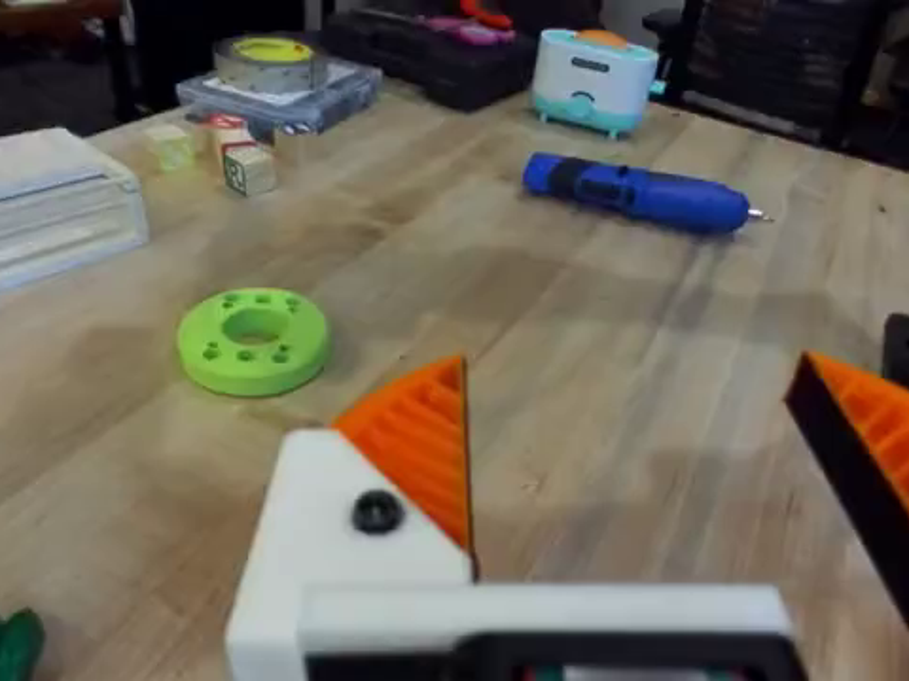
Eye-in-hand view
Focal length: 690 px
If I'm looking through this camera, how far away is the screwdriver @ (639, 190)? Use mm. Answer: Somewhere near 613 mm.
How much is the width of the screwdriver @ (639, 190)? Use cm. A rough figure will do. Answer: I'd estimate 5 cm.
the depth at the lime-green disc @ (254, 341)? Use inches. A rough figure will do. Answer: It's roughly 17 in from the lens.
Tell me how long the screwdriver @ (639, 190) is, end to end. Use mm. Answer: I'd put the screwdriver @ (639, 190) at 208 mm.
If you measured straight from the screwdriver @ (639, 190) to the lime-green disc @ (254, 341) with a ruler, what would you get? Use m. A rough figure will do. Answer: It comes to 0.36 m.
